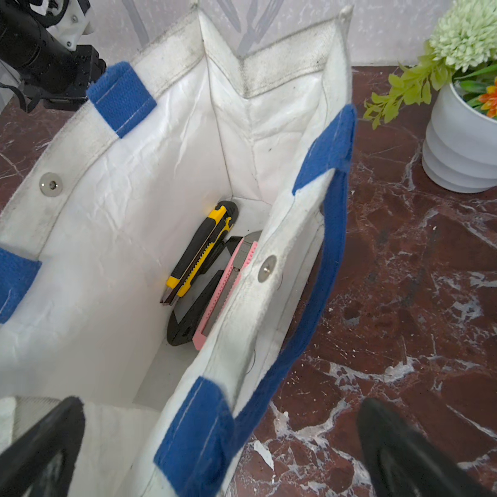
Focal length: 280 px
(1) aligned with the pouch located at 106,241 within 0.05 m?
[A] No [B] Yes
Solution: [A]
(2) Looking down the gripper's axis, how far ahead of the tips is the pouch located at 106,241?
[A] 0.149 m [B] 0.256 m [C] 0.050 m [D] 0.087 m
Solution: [A]
